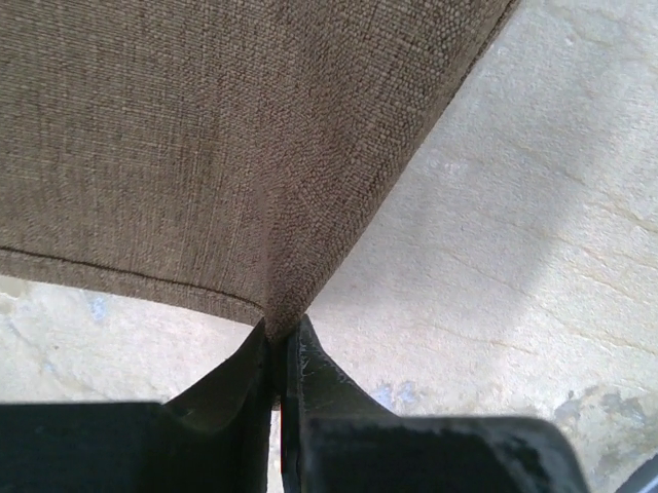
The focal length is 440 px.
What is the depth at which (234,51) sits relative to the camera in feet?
0.361

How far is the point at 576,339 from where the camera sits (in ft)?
0.577

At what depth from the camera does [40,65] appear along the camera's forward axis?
11.0 centimetres

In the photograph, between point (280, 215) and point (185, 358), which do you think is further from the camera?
point (185, 358)

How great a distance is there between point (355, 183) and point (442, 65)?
1.47 inches

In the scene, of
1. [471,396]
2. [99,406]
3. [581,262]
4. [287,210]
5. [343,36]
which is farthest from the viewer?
[471,396]

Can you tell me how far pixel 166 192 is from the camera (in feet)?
0.429

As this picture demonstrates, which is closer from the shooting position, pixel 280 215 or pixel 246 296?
pixel 280 215

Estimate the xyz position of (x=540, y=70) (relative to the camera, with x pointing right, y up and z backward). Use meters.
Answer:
(0.054, 0.046, -0.116)

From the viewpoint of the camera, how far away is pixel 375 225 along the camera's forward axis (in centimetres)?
14.1

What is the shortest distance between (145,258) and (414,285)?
9.2 centimetres

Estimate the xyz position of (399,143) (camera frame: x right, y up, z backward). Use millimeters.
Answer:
(19, 28, -122)

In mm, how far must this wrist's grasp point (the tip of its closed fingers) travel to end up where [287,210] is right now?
41

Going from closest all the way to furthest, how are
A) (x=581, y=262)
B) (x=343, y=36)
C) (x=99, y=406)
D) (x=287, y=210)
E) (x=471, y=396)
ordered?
(x=99, y=406)
(x=343, y=36)
(x=287, y=210)
(x=581, y=262)
(x=471, y=396)

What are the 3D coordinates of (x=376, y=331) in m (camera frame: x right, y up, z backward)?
(0.018, -0.032, -0.168)

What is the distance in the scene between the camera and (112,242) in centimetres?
13.9

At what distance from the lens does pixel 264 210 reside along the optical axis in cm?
13.3

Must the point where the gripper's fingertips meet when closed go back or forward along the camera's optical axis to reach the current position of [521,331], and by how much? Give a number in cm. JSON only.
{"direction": "forward", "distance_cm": 2.4}

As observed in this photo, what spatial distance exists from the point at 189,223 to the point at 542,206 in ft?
0.362

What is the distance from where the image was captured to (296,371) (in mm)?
99

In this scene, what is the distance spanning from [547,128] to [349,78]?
58 mm

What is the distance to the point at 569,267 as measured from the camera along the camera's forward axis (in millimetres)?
155

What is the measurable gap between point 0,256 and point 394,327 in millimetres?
137

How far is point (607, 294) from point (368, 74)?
12.0 cm

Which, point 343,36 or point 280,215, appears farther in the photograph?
point 280,215

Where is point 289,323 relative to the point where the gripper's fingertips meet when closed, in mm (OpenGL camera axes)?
(2, 3, 12)

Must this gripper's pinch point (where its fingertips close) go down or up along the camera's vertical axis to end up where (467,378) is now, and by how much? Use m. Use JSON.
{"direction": "down", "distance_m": 0.029}
